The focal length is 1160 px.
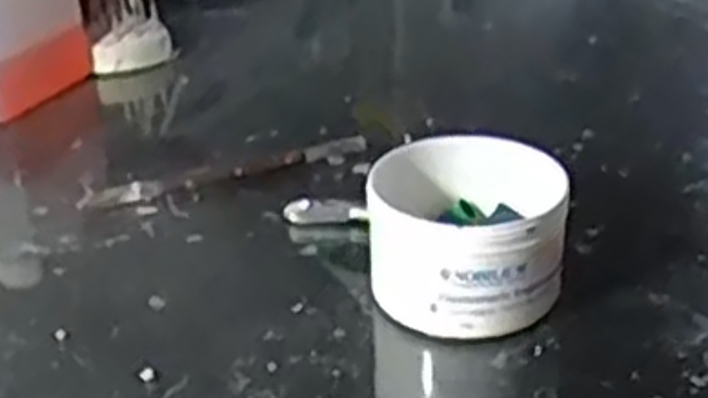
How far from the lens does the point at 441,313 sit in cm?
51.9

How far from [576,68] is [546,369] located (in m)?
0.356

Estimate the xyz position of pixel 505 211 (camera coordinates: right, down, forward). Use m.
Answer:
(0.076, 0.006, 0.581)

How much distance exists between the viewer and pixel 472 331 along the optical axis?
519 mm

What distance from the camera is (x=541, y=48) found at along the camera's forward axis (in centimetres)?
81.5

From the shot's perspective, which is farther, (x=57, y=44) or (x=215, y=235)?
(x=57, y=44)

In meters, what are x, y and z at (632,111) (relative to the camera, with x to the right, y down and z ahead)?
(0.182, -0.057, 0.750)

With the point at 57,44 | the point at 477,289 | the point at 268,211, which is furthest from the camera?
the point at 57,44

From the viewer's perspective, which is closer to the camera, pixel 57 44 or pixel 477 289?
pixel 477 289

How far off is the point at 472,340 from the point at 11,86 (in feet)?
1.240

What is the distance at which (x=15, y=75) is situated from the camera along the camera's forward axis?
75.6 centimetres

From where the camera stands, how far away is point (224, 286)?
586 millimetres

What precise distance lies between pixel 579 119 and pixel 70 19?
1.130 ft

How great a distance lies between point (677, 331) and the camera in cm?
52.5

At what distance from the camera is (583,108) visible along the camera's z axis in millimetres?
750

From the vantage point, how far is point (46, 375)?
0.519m

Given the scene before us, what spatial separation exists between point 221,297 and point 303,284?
0.132 feet

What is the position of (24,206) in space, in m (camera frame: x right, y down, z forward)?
(-0.211, 0.005, 0.772)

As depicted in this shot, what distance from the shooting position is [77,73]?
2.653 feet

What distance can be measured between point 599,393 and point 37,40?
18.07 inches

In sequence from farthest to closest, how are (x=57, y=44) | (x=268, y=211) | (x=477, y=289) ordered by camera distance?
(x=57, y=44)
(x=268, y=211)
(x=477, y=289)

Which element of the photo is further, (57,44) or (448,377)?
(57,44)

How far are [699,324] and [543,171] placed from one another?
4.07 inches
